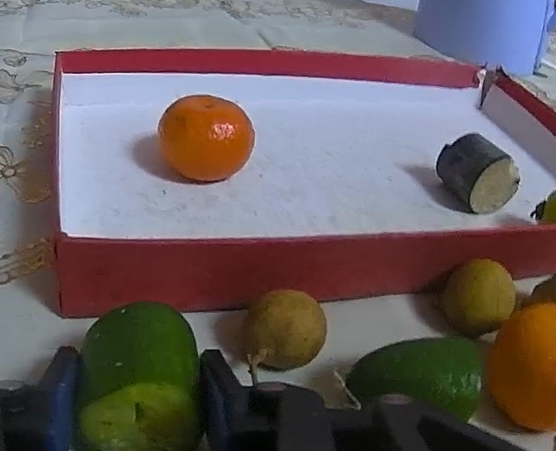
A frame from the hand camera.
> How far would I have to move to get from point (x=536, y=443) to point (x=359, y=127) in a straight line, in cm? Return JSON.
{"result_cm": 22.4}
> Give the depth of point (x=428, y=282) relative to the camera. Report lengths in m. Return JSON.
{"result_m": 0.221}
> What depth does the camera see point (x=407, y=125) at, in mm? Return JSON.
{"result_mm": 363}
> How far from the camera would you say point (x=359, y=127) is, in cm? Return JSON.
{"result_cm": 34.6}
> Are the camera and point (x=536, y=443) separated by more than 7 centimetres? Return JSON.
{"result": true}
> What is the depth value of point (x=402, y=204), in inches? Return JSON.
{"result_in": 11.1}
